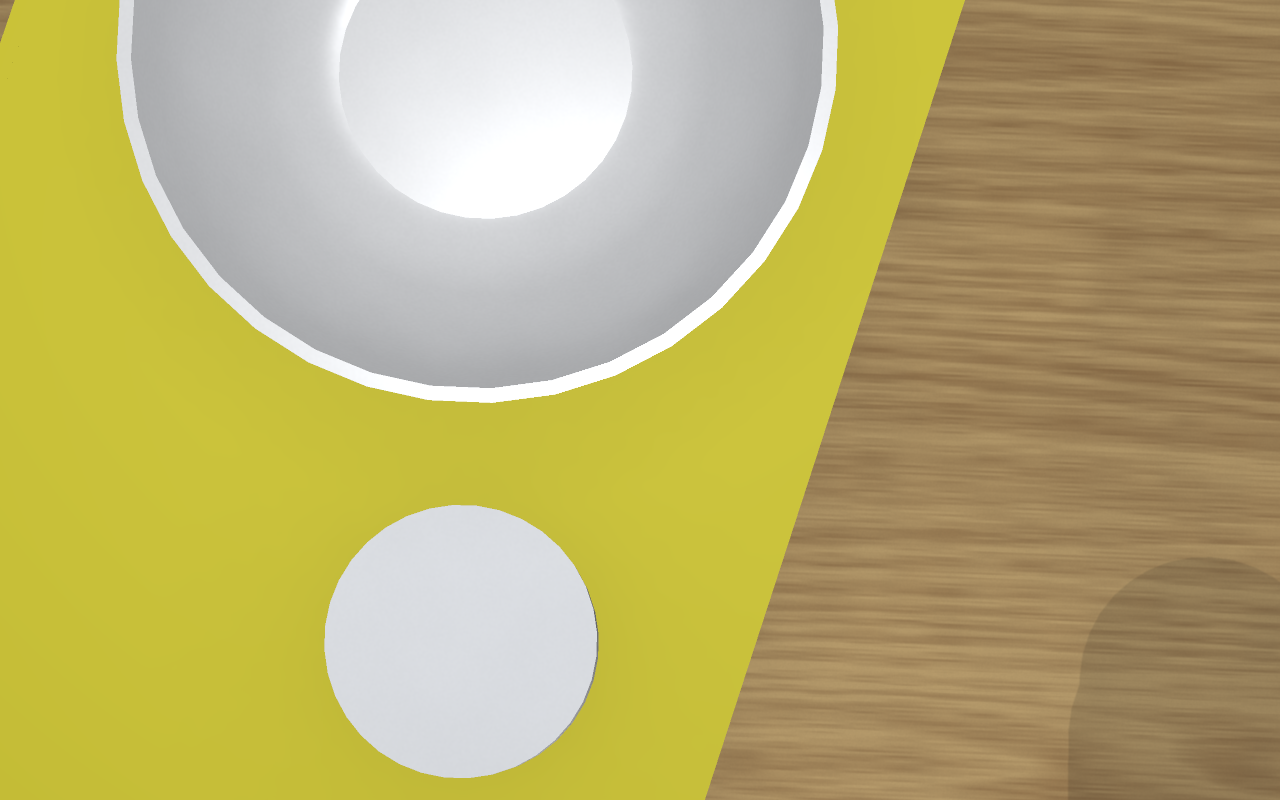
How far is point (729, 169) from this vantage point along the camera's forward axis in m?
0.84

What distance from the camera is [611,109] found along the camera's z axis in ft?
2.80

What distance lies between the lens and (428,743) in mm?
828

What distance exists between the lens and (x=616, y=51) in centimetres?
85.6

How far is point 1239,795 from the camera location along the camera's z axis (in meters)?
1.35

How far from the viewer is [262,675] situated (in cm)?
84.9

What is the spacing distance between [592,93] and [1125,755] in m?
0.56

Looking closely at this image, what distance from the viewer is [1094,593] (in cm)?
135.2

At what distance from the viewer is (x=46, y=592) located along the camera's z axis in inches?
33.50

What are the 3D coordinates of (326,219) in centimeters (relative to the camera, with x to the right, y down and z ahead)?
(-6.7, -3.9, 84.8)

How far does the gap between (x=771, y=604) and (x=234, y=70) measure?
54.3cm

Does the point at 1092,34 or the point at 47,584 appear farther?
the point at 1092,34

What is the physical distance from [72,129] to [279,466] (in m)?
0.09

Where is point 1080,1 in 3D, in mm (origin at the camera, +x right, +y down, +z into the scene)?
(152, -138, 1368)

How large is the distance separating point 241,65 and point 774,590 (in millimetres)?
541

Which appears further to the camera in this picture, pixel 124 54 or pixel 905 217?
pixel 905 217

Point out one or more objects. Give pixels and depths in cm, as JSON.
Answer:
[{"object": "cap", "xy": [461, 641], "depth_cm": 82.9}]
